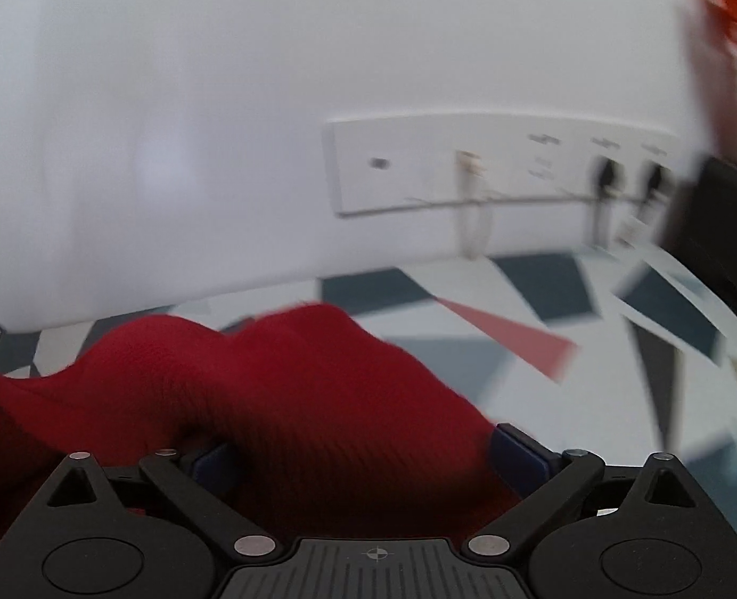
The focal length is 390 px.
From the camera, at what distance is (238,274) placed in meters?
0.393

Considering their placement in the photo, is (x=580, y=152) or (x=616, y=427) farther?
(x=580, y=152)

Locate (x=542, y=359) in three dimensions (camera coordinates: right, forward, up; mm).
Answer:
(137, 289, -46)

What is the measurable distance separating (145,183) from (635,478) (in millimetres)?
408

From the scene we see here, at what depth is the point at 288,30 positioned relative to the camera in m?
0.276

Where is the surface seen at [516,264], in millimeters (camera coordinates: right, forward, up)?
(157, 403, 39)

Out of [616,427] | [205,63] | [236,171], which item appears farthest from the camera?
[236,171]

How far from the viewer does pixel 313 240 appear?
0.388 metres

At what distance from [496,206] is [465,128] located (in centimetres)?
9.2

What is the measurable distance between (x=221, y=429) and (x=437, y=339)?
233 millimetres

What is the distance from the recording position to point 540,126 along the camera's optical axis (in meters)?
0.350

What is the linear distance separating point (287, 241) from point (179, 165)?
133 millimetres

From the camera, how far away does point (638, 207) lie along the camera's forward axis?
0.412 m

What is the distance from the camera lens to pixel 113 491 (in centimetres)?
6.2

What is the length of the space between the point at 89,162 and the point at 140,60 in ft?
0.364

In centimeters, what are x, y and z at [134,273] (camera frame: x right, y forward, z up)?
(-24.9, 37.1, 3.2)

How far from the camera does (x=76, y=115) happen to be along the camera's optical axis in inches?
10.71

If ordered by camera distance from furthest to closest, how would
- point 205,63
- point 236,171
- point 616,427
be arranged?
point 236,171 > point 205,63 > point 616,427

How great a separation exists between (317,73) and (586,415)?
13.59 inches

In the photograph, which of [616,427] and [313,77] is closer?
[616,427]

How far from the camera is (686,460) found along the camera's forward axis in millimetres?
193

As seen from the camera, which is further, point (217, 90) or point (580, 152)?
point (580, 152)

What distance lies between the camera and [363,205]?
376mm
